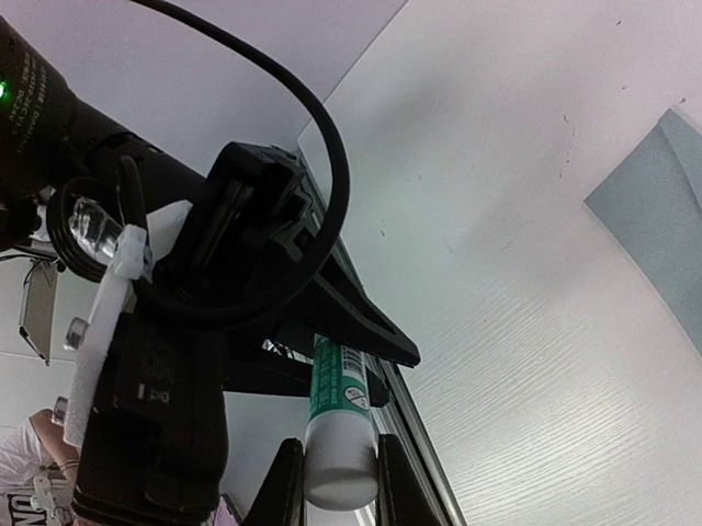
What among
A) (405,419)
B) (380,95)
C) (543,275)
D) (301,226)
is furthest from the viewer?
(380,95)

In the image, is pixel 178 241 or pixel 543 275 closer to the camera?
pixel 178 241

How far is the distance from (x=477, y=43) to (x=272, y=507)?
1.447 feet

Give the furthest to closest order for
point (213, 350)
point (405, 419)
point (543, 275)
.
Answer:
point (405, 419) > point (543, 275) > point (213, 350)

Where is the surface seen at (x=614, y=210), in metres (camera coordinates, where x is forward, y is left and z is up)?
(0.234, -0.206, 0.040)

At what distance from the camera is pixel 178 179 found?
136mm

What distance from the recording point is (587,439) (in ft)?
0.721

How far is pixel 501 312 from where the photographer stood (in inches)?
11.66

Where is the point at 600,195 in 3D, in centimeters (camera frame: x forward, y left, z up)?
(24.3, -20.0, 5.3)

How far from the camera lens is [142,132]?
0.480m

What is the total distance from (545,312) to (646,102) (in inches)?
7.68

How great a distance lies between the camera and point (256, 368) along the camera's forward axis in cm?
13.3

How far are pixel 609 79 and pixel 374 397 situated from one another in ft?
1.033

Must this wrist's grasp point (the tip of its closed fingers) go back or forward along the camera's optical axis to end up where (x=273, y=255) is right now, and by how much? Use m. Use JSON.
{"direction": "forward", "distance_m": 0.029}

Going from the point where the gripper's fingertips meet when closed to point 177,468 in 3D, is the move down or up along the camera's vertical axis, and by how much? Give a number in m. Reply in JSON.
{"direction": "up", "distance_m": 0.019}

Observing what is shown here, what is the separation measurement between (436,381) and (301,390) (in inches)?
8.65

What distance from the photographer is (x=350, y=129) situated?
1.609 ft

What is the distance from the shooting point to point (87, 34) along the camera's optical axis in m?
0.338

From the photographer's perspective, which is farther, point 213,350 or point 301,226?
point 301,226

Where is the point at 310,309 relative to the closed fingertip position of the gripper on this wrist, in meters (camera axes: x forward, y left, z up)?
(0.032, 0.010, 0.037)

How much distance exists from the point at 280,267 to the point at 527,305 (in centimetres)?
23.4

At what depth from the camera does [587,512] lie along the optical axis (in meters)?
0.201

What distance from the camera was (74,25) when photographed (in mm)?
320

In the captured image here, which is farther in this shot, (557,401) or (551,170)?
(551,170)

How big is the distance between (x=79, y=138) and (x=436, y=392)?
1.083 feet

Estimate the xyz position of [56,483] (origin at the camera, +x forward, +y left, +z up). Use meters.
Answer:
(0.573, 0.643, -0.493)

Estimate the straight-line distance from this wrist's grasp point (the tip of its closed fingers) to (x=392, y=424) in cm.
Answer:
28.7
